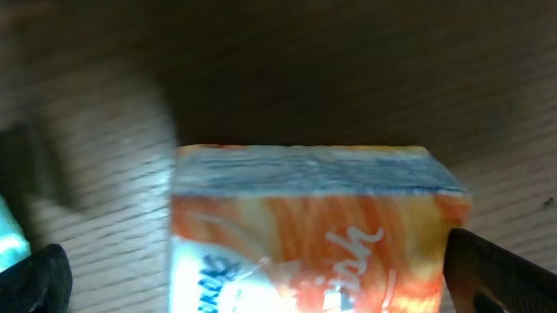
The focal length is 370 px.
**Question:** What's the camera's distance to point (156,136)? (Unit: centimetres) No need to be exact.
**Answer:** 10 cm

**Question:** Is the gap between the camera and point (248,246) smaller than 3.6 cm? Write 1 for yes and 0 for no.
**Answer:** 0

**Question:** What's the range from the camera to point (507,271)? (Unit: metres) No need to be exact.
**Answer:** 0.08 m

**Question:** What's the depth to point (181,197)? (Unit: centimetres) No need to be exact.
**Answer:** 8 cm

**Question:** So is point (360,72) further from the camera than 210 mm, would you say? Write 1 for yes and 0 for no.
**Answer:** 0

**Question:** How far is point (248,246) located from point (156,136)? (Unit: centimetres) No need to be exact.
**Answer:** 4 cm

